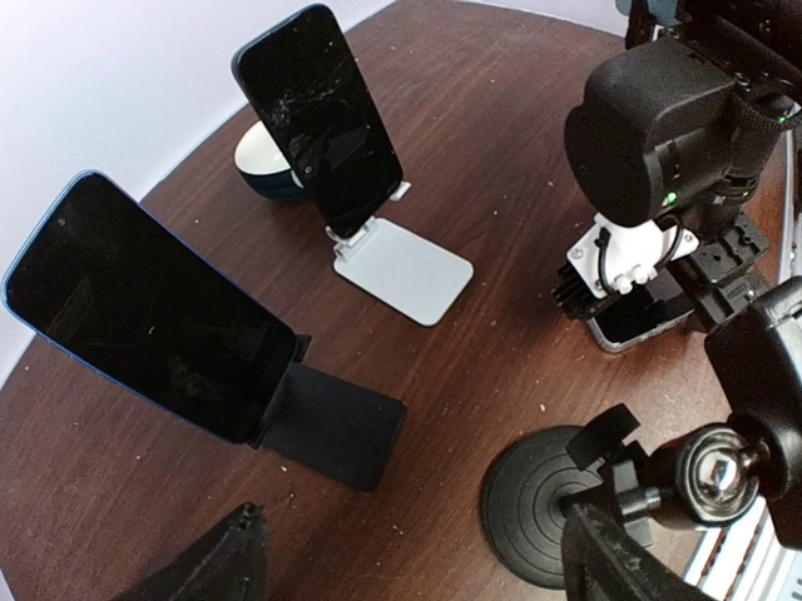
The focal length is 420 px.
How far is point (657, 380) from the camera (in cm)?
27.9
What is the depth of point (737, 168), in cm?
14.6
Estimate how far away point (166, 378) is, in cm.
17.0
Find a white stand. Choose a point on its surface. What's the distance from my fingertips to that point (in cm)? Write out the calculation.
Where the fingertips would meet: pixel (416, 531), depth ≈ 9.3 cm
White stand: pixel (396, 266), depth ≈ 35.2 cm
Ahead = object depth − fingertip depth = 35.2 − 9.3 = 25.9 cm
Right of the fingertips ≈ -1.4 cm
Down from the fingertips ≈ -9.3 cm
Distance = √(ahead² + right² + down²) = √(25.9² + (-1.4)² + (-9.3)²) = 27.6 cm
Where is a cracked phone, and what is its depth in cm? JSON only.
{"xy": [298, 78], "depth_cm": 20.3}
